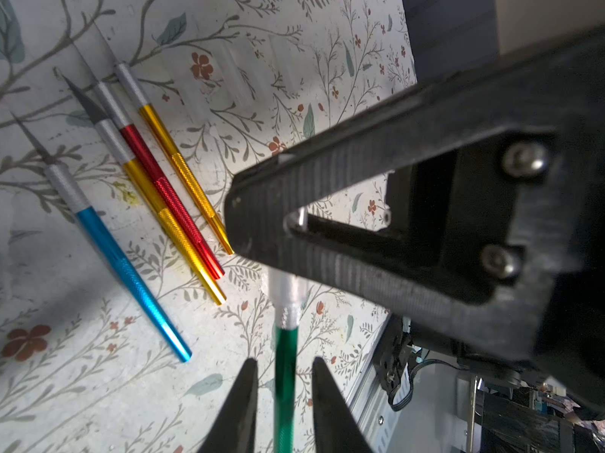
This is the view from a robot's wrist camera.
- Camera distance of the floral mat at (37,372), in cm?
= 9.6
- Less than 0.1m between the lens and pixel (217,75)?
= No
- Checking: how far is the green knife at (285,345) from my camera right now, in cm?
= 8.1
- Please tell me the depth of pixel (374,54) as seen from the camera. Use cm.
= 33.5
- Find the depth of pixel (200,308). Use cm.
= 15.1
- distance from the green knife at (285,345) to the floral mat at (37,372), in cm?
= 10.8
